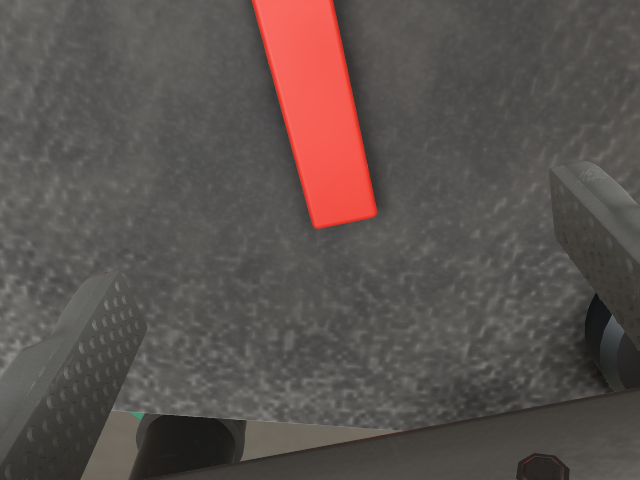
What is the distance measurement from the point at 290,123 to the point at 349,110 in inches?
1.04

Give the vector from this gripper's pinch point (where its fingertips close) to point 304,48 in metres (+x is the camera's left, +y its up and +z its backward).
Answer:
(0.010, 0.083, -0.091)

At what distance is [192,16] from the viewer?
248mm

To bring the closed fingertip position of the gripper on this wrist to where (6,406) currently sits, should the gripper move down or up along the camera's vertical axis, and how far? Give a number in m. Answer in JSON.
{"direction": "down", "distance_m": 0.028}

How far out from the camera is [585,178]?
0.425ft

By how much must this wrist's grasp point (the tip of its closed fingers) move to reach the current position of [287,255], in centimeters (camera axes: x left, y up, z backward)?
(2.0, -0.4, -14.8)

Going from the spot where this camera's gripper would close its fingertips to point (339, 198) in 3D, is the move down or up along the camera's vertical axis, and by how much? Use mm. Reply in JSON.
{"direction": "up", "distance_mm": 23}

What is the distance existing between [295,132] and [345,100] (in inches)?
1.03

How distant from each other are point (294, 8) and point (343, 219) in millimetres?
97

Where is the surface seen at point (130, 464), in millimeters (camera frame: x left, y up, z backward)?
(509, -603, -1578)

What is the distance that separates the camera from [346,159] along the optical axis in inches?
10.47

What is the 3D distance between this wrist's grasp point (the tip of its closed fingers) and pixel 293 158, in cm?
13.2

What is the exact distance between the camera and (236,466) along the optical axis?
0.07m

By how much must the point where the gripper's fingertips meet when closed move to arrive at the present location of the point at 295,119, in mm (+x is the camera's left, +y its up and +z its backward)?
(14, 56, -105)

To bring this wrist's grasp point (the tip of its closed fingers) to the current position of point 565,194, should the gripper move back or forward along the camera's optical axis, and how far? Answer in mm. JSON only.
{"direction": "back", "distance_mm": 21}

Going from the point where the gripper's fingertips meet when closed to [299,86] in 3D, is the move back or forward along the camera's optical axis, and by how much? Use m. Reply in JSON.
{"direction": "forward", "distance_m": 0.098}

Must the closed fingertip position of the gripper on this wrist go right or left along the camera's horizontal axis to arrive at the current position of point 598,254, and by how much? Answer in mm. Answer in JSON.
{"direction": "right", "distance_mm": 53}

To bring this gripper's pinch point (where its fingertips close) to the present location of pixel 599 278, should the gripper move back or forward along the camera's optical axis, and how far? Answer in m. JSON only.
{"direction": "back", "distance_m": 0.033}

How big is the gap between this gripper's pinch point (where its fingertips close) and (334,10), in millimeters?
129

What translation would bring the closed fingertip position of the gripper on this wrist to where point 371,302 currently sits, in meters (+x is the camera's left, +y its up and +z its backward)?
(-0.024, -0.030, -0.161)
